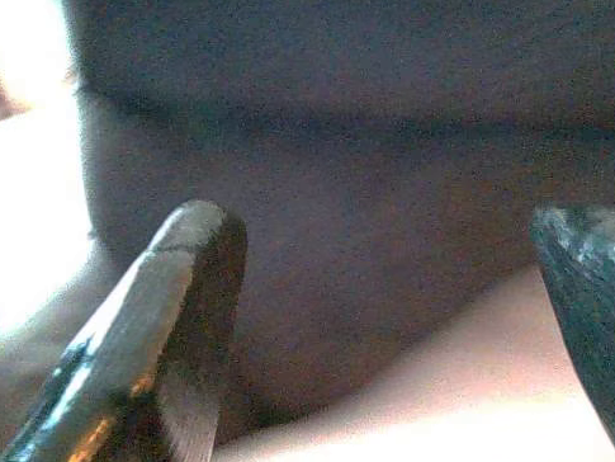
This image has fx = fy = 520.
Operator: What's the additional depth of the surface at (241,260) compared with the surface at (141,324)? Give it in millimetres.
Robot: roughly 30mm
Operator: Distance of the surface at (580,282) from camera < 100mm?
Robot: yes
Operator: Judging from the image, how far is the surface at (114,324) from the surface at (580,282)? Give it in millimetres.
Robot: roughly 68mm
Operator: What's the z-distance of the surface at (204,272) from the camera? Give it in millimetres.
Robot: roughly 71mm
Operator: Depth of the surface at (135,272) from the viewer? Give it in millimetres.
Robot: roughly 70mm
